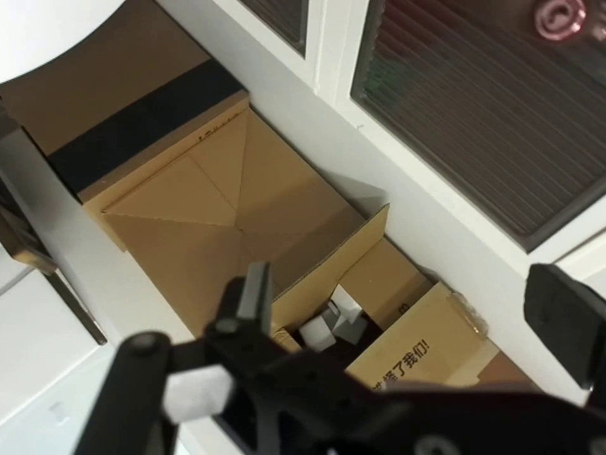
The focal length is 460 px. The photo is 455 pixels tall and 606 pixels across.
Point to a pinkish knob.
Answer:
(560,18)

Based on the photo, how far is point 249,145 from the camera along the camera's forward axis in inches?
54.91

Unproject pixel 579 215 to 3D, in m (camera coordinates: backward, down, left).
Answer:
(-0.317, -0.008, -0.190)

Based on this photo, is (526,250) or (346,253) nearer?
(526,250)

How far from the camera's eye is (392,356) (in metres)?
1.179

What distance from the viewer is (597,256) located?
326 mm

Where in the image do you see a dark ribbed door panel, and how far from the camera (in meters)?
[473,120], 0.341 meters

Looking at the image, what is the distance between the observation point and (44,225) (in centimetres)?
154.1

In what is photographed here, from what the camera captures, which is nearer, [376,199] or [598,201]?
[598,201]

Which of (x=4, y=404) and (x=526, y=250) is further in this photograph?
(x=4, y=404)

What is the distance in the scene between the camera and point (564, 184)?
0.312 metres

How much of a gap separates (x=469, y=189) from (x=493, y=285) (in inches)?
30.42

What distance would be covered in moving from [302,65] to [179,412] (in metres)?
0.404

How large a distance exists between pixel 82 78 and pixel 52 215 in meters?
0.481

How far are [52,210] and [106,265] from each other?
25.6 centimetres

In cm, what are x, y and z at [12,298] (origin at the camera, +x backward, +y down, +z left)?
(-173.8, 26.5, 107.9)

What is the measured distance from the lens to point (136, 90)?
1.298 meters

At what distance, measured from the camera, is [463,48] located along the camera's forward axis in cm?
30.8

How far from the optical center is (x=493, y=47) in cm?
29.0
